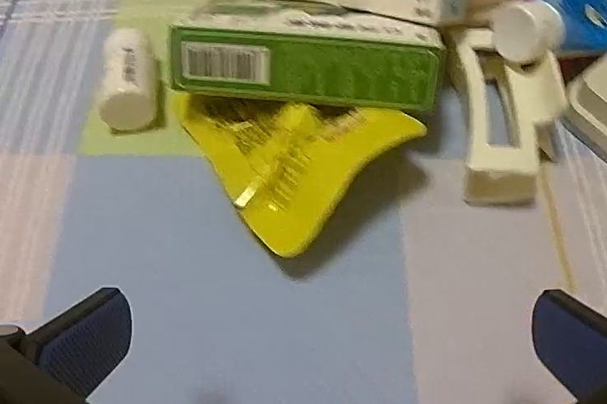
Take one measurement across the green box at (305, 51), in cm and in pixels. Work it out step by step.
Actual span ≈ 11.6 cm
Edge pixels: (170, 40), (443, 64)
Span in the image = √((443 - 170)² + (64 - 40)²) = 274 px
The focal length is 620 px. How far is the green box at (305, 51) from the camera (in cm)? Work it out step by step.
Distance = focal length · actual span / span in the image = 620 · 11.6 / 274 = 26.2 cm
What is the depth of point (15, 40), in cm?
32.3
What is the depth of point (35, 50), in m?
0.318
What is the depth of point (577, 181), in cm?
27.8
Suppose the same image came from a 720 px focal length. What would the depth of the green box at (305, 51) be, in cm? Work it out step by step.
Distance = focal length · actual span / span in the image = 720 · 11.6 / 274 = 30.5 cm
